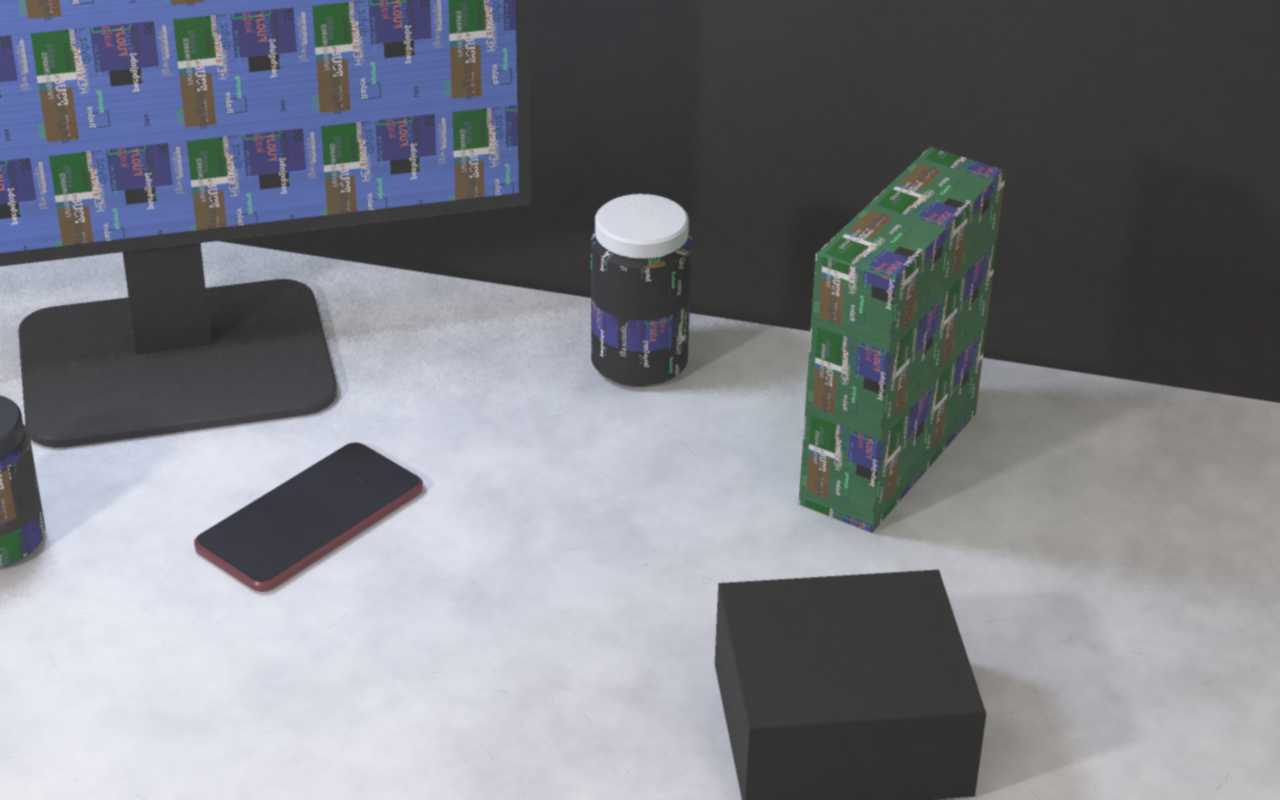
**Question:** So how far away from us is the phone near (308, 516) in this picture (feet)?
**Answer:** 5.2

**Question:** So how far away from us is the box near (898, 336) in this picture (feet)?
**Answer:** 5.0

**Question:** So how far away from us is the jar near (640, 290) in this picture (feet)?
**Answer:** 5.5

